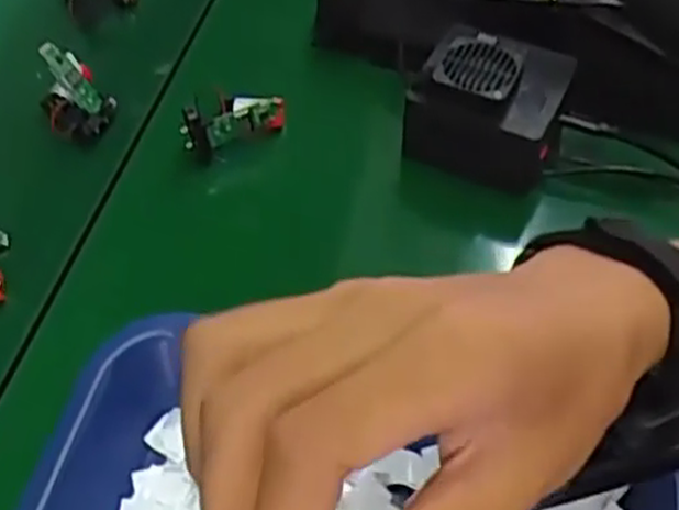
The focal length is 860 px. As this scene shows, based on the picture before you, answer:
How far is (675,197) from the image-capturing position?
466mm

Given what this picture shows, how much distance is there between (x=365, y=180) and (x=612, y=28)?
164mm

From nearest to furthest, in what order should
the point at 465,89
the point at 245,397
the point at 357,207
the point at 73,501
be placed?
the point at 245,397 < the point at 73,501 < the point at 465,89 < the point at 357,207

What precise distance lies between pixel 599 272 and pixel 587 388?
1.88 inches

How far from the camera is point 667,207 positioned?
471 mm

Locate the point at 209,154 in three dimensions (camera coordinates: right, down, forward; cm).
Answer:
(-7.2, -5.6, 47.7)

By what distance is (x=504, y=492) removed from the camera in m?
0.215

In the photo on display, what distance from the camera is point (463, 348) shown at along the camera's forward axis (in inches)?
7.52

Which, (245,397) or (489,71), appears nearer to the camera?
(245,397)

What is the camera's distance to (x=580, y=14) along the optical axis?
45.3 centimetres

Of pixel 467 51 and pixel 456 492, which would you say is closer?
pixel 456 492

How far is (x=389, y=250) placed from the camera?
1.757 ft

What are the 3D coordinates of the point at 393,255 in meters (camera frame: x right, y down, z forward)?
(0.034, 0.000, 0.535)

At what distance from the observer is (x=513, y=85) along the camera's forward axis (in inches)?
17.47

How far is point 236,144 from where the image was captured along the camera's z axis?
1.621 feet

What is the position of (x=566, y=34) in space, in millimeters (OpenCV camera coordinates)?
(123, -119, 460)

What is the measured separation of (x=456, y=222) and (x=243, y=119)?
0.136 m

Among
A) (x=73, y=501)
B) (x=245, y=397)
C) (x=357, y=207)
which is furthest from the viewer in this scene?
(x=357, y=207)

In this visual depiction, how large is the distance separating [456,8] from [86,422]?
295 mm

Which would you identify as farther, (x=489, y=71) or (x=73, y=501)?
(x=489, y=71)

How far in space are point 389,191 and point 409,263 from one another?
0.052 m

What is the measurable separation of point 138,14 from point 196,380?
1.405ft

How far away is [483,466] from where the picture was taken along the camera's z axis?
214 mm
